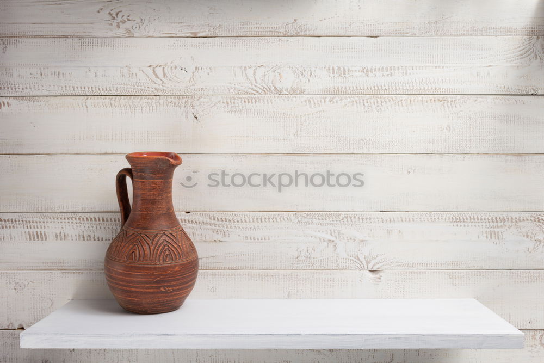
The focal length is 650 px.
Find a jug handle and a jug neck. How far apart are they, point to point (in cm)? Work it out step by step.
Jug handle: pixel (123, 193), depth: about 117.4 cm
Jug neck: pixel (152, 191), depth: about 113.0 cm
Difference in the image plane: about 6.0 cm
Depth difference = 117.4 - 113.0 = 4.4 cm
Straight-line distance = sqrt(difference in the image plane^2 + depth difference^2) = sqrt(6.0^2 + 4.4^2) = 7.4 cm
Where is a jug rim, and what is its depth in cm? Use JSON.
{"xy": [157, 154], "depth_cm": 114.7}
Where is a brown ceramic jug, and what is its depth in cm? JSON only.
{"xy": [150, 239], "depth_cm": 111.7}
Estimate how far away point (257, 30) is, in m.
1.240
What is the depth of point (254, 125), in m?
1.246
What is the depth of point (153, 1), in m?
1.234
